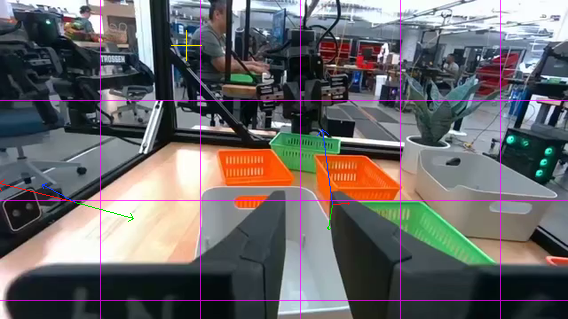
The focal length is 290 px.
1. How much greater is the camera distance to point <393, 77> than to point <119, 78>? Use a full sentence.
From the camera, point <393, 77> is more distant than point <119, 78> by 3215 millimetres.
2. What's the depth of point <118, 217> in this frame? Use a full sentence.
The camera is separated from point <118, 217> by 422 millimetres.
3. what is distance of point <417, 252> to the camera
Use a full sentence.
From the viewpoint of this photo, point <417, 252> is 62 millimetres away.
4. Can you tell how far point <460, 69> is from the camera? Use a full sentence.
Point <460, 69> appears at a camera distance of 3675 millimetres.
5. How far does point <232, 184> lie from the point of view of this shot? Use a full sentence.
The distance between the camera and point <232, 184> comes out to 518 millimetres.
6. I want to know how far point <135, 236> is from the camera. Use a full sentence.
The range from the camera to point <135, 236> is 384 millimetres.
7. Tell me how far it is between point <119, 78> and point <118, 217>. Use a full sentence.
Measured in 3D, the distance from point <119, 78> to point <118, 217> is 599 millimetres.
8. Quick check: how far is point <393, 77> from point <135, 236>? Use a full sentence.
As the crow flies, point <393, 77> to point <135, 236> is 4279 millimetres.
